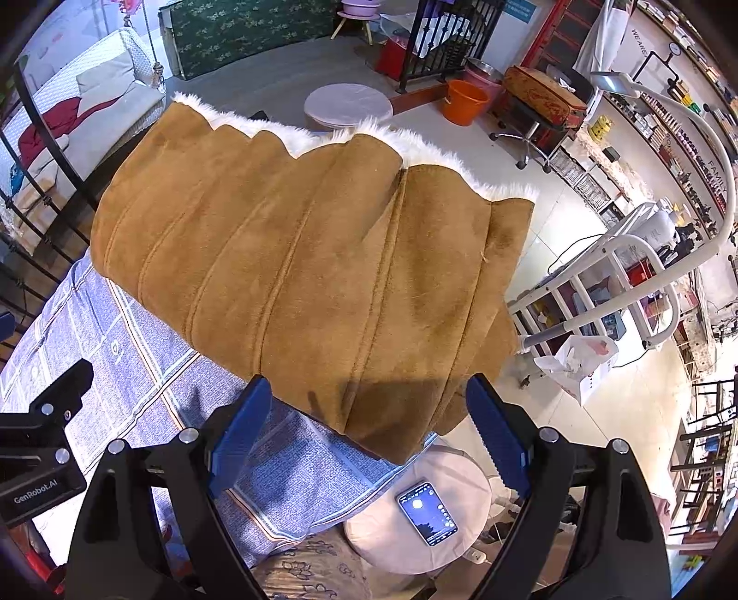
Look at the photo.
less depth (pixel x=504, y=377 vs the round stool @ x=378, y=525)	the round stool @ x=378, y=525
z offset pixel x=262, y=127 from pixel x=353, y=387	2.0 inches
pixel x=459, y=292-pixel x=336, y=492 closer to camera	pixel x=459, y=292
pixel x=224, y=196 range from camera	8.3 inches
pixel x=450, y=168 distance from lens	8.6 inches
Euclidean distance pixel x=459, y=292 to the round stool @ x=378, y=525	18.6 inches
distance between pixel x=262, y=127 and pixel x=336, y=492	18.6 inches
